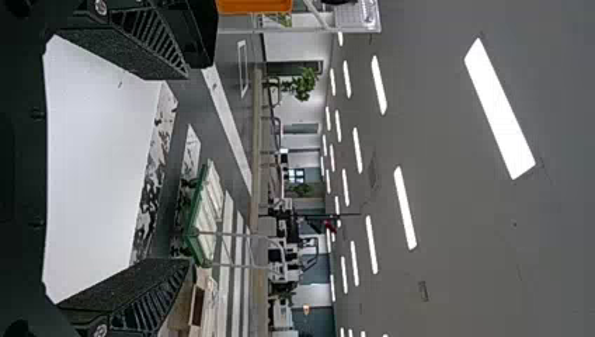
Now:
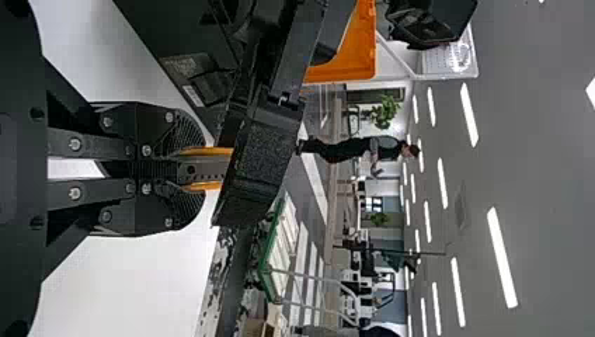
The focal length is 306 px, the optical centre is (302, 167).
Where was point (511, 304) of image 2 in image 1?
[412, 245]
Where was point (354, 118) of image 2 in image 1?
[274, 89]
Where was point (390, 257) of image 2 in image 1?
[313, 220]
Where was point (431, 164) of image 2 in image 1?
[347, 134]
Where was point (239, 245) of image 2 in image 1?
[161, 211]
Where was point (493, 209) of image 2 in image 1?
[398, 168]
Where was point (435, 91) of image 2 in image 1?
[350, 64]
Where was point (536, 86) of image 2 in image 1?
[431, 57]
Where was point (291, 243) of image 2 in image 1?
[216, 209]
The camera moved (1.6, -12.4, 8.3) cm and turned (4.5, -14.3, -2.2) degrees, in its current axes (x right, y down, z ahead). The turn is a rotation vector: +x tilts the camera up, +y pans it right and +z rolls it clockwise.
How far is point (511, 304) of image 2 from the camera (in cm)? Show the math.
In image 1: (412, 245)
Lens distortion: small
Without the rotation = (412, 245) rotated by (-4.5, 14.3, 2.2) degrees = (509, 291)
Disparity in y = 291 - 304 = -13 px
Pixels from centre = 291 - 167 = 124 px
Depth = (focal length · move down - pixels from centre · move ahead) / disparity = (306 · (-12.4) - 124 · 8.3) / (-13) = (-3794.4 - 1029.2) / (-13) = -4823.6 / (-13) = 371.0 cm
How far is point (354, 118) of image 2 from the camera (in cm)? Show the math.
In image 1: (274, 89)
Lens distortion: small
Without the rotation = (274, 89) rotated by (-4.5, 14.3, 2.2) degrees = (353, 114)
Disparity in y = 114 - 118 = -4 px, too small to triangulate
Depth ≈ 971.3 cm
